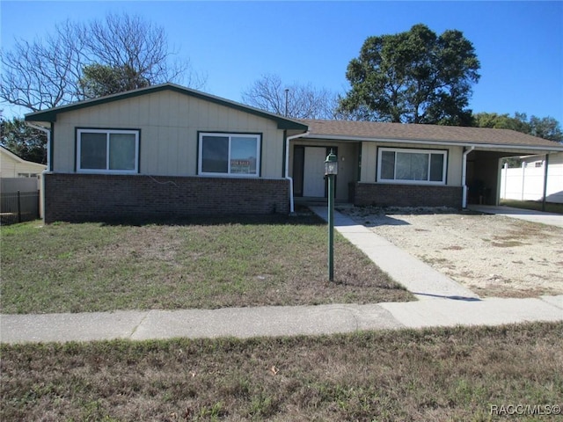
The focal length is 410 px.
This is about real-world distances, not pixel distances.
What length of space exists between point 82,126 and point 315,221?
743 cm

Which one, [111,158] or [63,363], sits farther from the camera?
[111,158]

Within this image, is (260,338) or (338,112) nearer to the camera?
(260,338)

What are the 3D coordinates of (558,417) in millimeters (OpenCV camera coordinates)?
(1893, 1411, 2836)

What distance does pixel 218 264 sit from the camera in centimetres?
696

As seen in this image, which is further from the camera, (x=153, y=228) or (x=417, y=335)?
(x=153, y=228)

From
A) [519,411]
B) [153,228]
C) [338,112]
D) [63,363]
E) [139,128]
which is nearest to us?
[519,411]

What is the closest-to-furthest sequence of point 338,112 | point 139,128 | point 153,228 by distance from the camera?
point 153,228 < point 139,128 < point 338,112

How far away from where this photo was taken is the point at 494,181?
64.5 feet

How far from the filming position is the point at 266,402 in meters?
2.99

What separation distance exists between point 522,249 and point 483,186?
1288cm

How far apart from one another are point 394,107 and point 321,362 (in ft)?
106

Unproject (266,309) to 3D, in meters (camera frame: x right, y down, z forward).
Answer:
(-0.18, 1.17, 4.96)

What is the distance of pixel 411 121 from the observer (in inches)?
1328

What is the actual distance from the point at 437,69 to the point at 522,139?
58.4ft

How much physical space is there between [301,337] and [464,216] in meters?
11.5

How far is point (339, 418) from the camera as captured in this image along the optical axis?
111 inches

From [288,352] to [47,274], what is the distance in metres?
4.49

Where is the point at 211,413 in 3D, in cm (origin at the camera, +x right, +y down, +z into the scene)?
(-49, 142, 289)

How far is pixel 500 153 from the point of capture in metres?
18.7

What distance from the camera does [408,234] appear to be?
33.7 ft

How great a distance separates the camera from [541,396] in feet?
10.1

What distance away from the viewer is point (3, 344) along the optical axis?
396 centimetres
